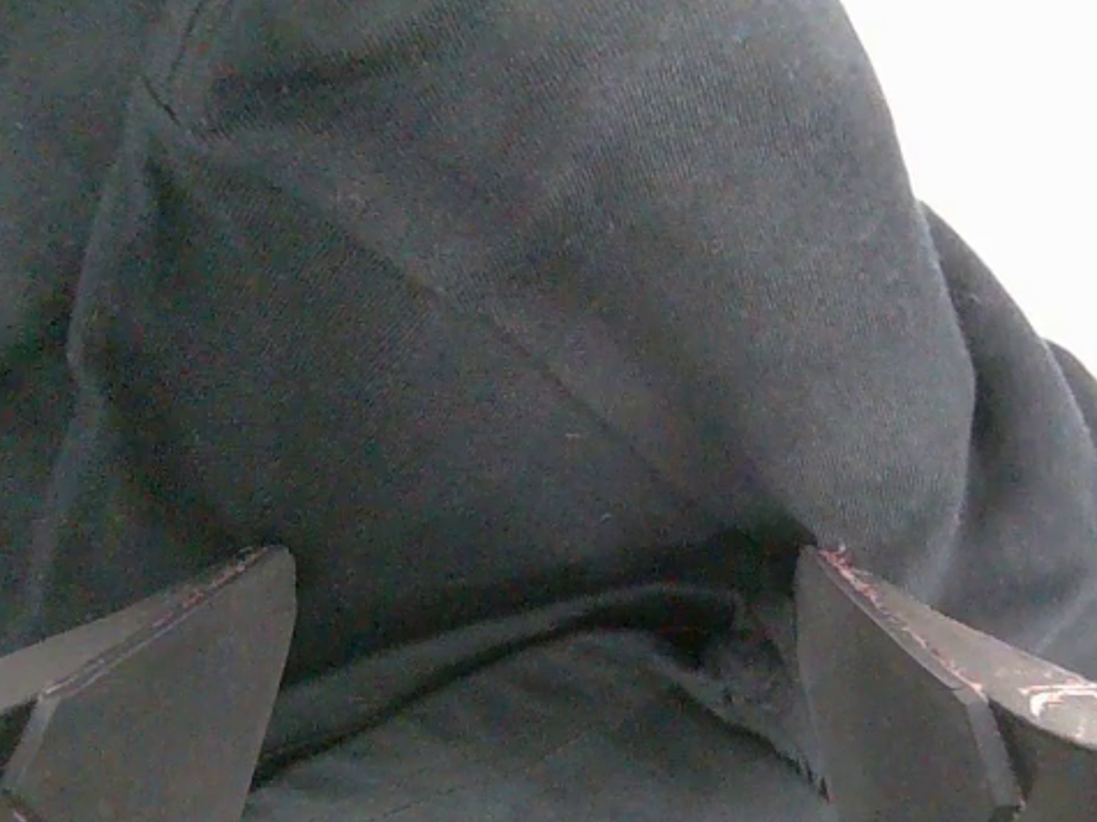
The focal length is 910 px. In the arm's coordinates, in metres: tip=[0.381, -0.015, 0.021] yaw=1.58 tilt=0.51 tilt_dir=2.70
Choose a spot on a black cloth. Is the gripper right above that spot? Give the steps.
Black cloth: at (481, 257)
Going straight down, the gripper lands at: (536, 565)
Offset right in the image ≈ -0.008 m
Offset up in the image ≈ 0.052 m
Image right, in the arm's axes = (cos(yaw), sin(yaw)) = (cos(1.58), sin(1.58)) = (-0.009, 1.000)
Image up, in the arm's axes = (-sin(yaw), cos(yaw)) = (-1.000, -0.009)
Move = offset right * image right + offset up * image up = -0.008 * (-0.009, 1.000) + 0.052 * (-1.000, -0.009) = (-0.052, -0.008) m
Goal = tip + move = (0.381, -0.015) + (-0.052, -0.008) = (0.329, -0.023) m
Length of the move = sqrt((-0.052)^2 + (-0.008)^2) = 0.053 m
Lined up (within 0.02 m)? 0.053 >= 0.02, so no
